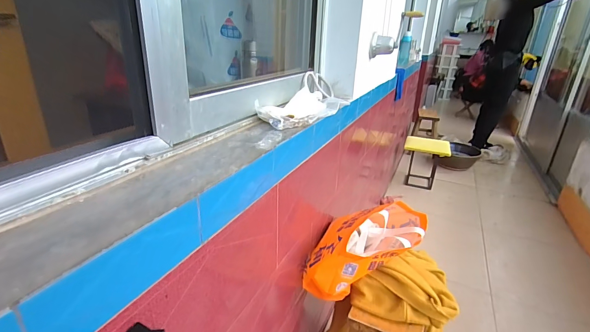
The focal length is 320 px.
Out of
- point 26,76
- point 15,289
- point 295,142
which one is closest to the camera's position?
point 15,289

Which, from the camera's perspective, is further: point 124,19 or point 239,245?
point 239,245

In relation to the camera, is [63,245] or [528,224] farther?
[528,224]

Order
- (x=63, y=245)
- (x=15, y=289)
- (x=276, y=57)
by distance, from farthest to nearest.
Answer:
(x=276, y=57) → (x=63, y=245) → (x=15, y=289)

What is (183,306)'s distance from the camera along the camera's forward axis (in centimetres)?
41.5

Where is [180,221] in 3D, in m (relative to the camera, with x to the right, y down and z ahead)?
(-0.135, 0.066, 0.382)

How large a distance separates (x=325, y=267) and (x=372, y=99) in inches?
29.47

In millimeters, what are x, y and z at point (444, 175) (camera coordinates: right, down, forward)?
(1127, 75, 2449)

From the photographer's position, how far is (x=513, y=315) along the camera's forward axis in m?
1.302

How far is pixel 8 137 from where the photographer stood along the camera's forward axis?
121.5cm

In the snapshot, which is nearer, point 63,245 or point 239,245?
point 63,245

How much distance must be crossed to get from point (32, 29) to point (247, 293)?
1.310 meters

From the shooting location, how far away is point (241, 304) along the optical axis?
0.570 metres

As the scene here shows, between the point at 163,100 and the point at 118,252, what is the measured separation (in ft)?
0.795

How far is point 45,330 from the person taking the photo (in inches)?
10.25

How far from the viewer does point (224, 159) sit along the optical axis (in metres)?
0.511

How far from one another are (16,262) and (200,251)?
0.627 feet

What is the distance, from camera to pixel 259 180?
543 mm

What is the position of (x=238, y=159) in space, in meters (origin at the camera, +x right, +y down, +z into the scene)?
(-0.090, -0.010, 0.515)

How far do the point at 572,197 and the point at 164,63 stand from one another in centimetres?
238.0

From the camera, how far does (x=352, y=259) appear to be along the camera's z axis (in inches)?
28.42

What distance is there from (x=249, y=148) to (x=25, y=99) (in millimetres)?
1193

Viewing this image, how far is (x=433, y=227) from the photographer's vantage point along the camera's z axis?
1901 mm
